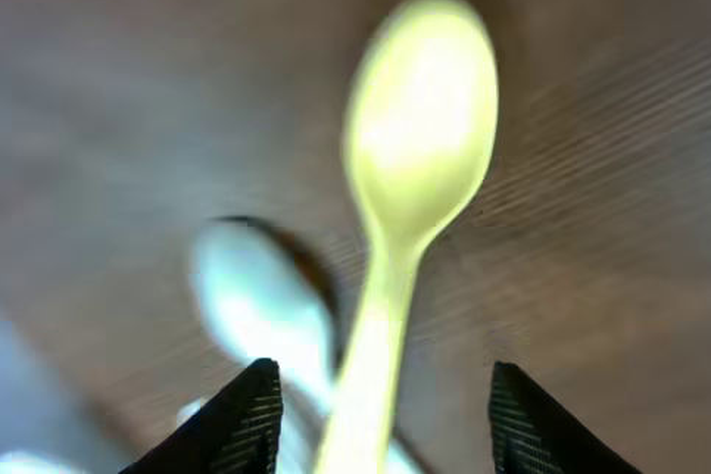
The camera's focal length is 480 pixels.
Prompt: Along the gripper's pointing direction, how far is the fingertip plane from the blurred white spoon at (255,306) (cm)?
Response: Approx. 4.8 centimeters.

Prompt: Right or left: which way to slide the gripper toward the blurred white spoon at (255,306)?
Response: Confirmed: left.

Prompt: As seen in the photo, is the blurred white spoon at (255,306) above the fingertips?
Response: Yes.

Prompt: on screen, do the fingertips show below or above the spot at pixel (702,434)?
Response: The fingertips appear above the spot at pixel (702,434) in the image.

